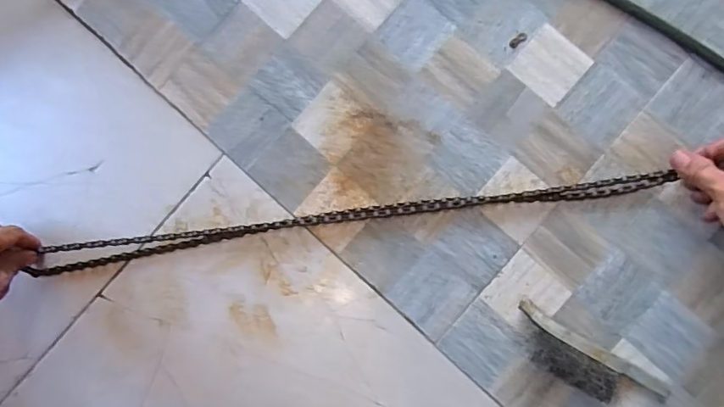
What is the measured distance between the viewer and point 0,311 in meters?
0.537

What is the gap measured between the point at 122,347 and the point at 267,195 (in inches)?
8.68

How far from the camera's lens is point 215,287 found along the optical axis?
0.533m

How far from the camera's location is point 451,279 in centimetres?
52.3

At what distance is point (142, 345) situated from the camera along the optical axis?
531 mm

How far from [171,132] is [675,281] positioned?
542 millimetres

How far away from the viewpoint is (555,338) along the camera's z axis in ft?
1.635

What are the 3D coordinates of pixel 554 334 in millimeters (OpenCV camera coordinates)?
(190, 129, 500)

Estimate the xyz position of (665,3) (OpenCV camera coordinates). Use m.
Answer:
(0.318, -0.209, 0.529)

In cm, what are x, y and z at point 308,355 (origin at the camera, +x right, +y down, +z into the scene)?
(-5.6, 15.7, 52.4)

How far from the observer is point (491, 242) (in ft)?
1.715

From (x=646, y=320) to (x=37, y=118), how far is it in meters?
0.681

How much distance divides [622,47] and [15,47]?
0.651m

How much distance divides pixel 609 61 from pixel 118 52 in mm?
524

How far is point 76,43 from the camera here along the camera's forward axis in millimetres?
553

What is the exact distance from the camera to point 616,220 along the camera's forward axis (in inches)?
20.45

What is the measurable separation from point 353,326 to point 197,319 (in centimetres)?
16.3

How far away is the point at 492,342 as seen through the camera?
1.695 feet
